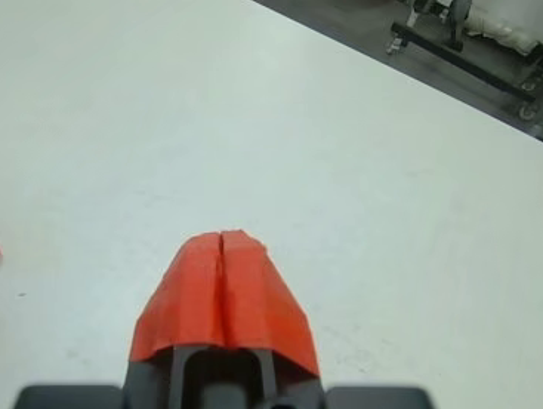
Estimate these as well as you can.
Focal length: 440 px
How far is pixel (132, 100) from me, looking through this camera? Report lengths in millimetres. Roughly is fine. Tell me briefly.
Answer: Estimated at 379 millimeters.
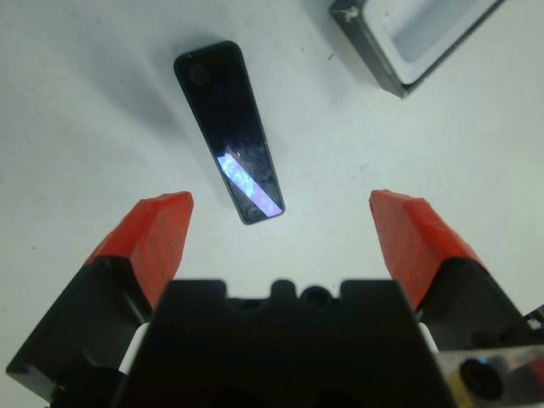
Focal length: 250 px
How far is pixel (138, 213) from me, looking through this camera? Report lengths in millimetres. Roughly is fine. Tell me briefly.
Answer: Estimated at 89 millimeters.
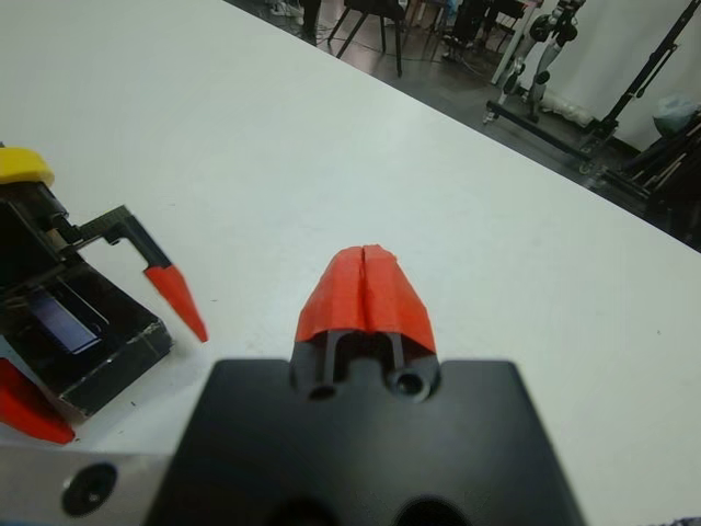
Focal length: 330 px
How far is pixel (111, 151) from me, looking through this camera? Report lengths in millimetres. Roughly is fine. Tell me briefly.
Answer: Estimated at 304 millimeters.
